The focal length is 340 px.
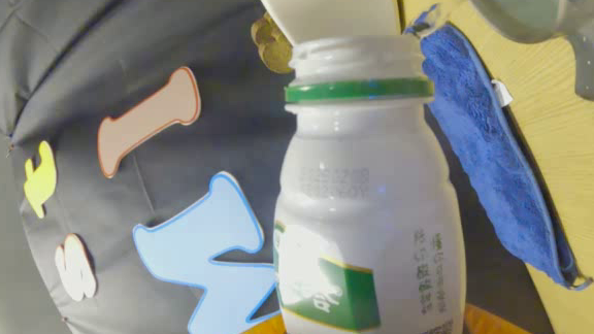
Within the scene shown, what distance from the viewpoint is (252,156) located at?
0.590 m

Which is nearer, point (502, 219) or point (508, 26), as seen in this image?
point (508, 26)

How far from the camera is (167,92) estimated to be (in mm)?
675

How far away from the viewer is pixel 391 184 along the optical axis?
0.240ft

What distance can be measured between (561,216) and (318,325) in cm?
28.9

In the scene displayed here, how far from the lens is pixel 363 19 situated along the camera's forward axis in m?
0.398

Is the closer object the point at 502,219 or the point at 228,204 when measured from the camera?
the point at 502,219

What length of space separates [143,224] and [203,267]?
178 mm

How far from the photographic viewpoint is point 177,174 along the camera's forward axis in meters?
0.634

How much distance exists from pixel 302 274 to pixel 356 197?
0.029 m

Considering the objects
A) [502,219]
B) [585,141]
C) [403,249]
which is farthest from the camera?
[502,219]

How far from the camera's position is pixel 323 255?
0.077 meters

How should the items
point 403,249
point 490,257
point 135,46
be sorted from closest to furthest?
point 403,249 → point 490,257 → point 135,46

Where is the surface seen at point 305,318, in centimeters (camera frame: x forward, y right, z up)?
(8.8, 0.0, -5.0)

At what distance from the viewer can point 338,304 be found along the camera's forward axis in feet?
0.251

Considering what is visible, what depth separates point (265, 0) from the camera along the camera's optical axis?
34.1cm

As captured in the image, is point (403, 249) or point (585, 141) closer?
point (403, 249)

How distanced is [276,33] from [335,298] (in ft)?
1.547

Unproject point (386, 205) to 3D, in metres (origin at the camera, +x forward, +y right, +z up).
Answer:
(0.072, 0.020, -0.010)

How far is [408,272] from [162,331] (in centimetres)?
75.1

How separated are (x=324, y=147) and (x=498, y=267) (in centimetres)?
52.4

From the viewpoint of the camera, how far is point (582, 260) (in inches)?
8.73

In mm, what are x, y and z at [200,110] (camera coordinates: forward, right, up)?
(639, -198, 125)
